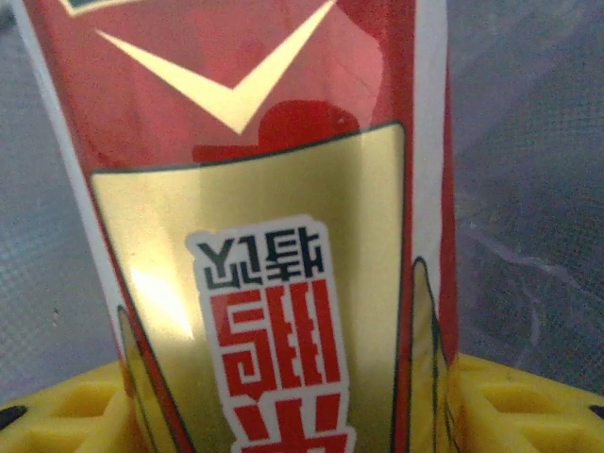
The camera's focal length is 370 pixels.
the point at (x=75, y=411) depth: 0.07 m.
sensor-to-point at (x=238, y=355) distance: 0.06 m.
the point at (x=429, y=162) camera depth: 0.06 m.
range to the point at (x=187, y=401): 0.06 m.
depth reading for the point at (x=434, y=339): 0.07 m.
